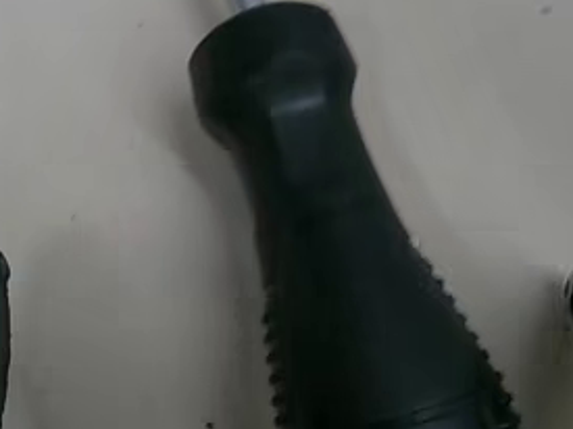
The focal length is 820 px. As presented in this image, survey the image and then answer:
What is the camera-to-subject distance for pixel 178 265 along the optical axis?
11.0 centimetres

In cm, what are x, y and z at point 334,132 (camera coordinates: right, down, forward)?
(0.5, -1.0, 9.8)

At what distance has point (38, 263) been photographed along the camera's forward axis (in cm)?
11.2

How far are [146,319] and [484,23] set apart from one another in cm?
6.1

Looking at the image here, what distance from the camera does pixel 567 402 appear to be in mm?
102

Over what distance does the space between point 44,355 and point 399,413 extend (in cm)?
5.1

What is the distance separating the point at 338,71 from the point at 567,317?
42mm

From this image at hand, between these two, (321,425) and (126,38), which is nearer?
(321,425)

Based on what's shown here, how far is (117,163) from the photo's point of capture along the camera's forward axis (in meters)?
0.115

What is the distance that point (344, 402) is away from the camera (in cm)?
8.4

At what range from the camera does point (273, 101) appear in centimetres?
9.8

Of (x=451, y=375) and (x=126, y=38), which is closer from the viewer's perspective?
(x=451, y=375)

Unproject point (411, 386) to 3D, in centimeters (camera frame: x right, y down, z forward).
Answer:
(1.3, 1.7, 8.3)

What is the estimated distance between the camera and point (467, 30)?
11.6 centimetres

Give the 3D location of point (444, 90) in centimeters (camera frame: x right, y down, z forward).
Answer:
(2.1, -1.7, 11.4)

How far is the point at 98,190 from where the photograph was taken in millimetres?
114

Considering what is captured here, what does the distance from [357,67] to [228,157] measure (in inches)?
0.86

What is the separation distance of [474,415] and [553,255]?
3.2 cm

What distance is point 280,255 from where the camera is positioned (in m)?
0.094

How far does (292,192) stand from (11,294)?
4.4 cm
